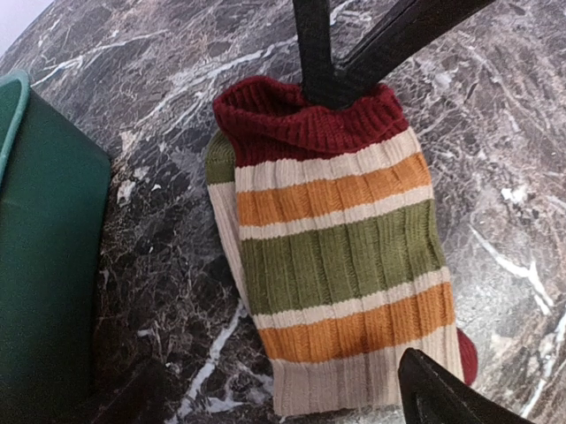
The side of the image the sock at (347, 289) must move toward to reach the green bin at (54, 170) is the left.
The vertical direction in the picture that takes the green bin at (54, 170) to the sock is down.
